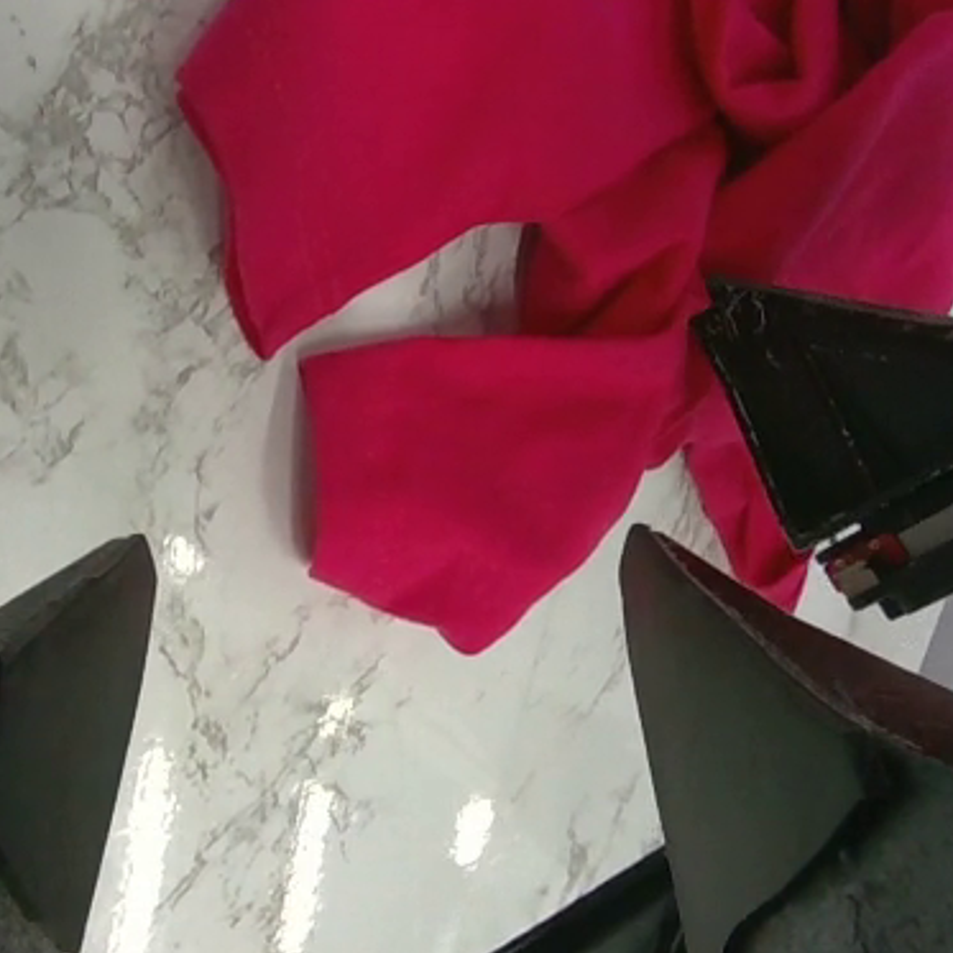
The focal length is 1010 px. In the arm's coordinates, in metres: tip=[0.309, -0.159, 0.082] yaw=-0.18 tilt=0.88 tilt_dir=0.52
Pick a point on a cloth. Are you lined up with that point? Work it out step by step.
Cloth: at (578, 29)
Spot straight below the gripper: (135, 437)
Error right in the picture ≈ 0.106 m
Error up in the picture ≈ 0.076 m
Picture right, in the arm's axes = (cos(yaw), sin(yaw)) = (cos(-0.18), sin(-0.18)) = (0.984, -0.179)
Picture up, in the arm's axes = (-sin(yaw), cos(yaw)) = (0.179, 0.984)
Move = error right · picture right + error up · picture up = 0.106 · (0.984, -0.179) + 0.076 · (0.179, 0.984) = (0.118, 0.056) m
Target = tip + move = (0.309, -0.159) + (0.118, 0.056) = (0.427, -0.103) m
Distance to move = √(0.118² + 0.056²) = 0.131 m
Lined up (within 0.02 m)? 0.131 ≥ 0.02, so no
